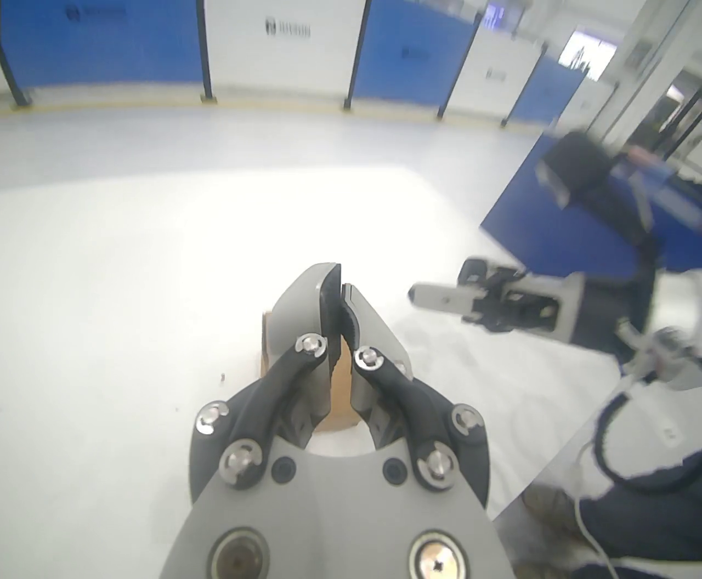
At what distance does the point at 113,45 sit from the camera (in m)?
1.917

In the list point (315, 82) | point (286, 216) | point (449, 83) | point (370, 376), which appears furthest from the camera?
point (449, 83)

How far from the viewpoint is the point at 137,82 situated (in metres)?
2.196

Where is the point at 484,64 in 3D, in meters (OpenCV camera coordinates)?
(1.682, -2.633, 2.898)

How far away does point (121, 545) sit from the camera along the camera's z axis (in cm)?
15.9

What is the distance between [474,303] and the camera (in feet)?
0.630

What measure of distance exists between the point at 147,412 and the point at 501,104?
15.465 feet

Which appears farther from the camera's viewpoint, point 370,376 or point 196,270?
point 196,270

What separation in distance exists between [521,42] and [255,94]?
312.6cm

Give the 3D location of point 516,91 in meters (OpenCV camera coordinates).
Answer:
(2.330, -2.620, 3.279)

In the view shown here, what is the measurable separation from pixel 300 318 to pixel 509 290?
6.44 inches

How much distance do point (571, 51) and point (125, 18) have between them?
5.732 m

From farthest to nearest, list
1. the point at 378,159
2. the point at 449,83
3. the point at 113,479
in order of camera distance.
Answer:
the point at 449,83 → the point at 378,159 → the point at 113,479

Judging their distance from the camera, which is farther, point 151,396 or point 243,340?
point 243,340

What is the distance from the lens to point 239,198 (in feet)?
1.443

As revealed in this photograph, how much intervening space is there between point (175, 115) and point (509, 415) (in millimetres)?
3034

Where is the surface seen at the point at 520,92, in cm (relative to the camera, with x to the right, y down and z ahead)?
(239.6, -263.0, 330.7)

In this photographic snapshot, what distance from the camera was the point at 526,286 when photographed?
18.9 centimetres

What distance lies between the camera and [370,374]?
0.085 metres

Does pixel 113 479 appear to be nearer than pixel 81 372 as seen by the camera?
Yes

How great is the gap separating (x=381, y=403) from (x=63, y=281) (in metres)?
0.379

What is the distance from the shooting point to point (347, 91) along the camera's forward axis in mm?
2698

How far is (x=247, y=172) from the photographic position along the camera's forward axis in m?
0.495
